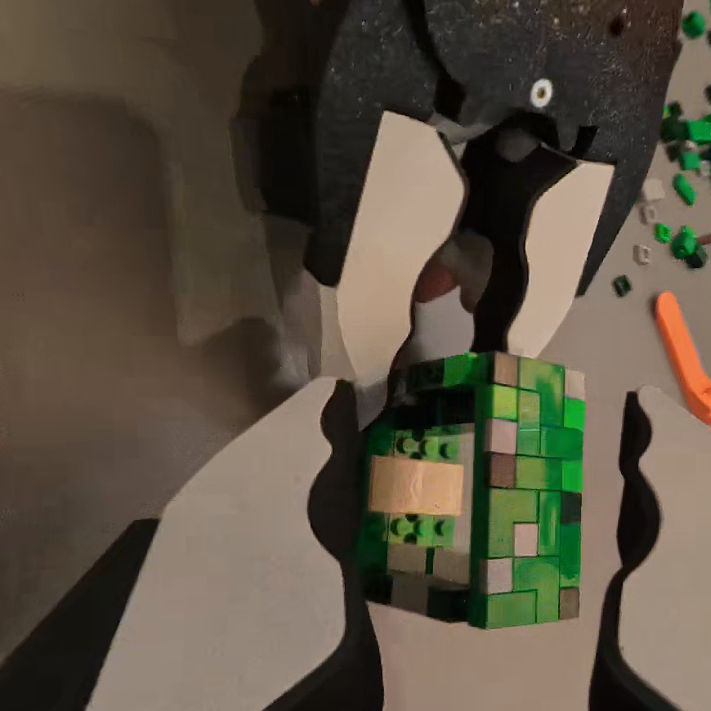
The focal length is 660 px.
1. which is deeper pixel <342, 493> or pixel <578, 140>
pixel <578, 140>
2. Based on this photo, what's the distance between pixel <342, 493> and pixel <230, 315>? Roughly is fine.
about 4 in
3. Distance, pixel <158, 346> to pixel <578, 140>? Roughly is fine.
about 5 in
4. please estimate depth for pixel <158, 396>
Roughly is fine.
about 7 in
